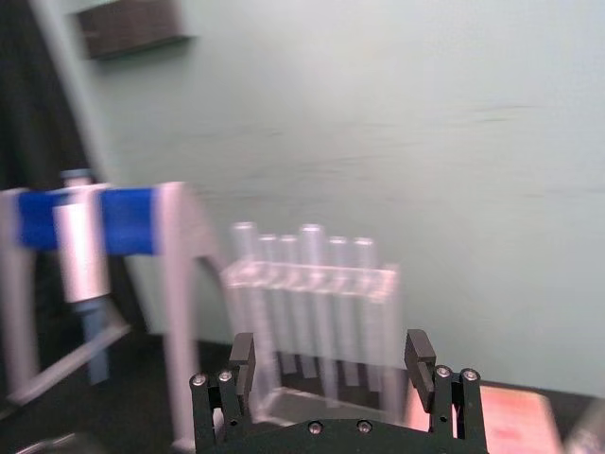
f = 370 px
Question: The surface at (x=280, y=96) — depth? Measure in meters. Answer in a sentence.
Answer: The camera is 0.701 m from the surface at (x=280, y=96).

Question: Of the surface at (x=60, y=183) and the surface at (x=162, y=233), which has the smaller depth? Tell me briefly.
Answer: The surface at (x=162, y=233), it seems.

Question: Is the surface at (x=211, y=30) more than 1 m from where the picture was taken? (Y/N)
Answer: N

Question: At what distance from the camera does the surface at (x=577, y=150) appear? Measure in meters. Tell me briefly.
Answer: Approximately 0.568 m.

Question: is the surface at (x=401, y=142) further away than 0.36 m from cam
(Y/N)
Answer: Y

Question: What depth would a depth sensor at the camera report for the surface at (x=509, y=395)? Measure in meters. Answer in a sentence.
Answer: It's about 0.344 m away.

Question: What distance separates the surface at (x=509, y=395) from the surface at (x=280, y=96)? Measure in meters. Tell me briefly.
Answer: Estimated: 0.588 m.

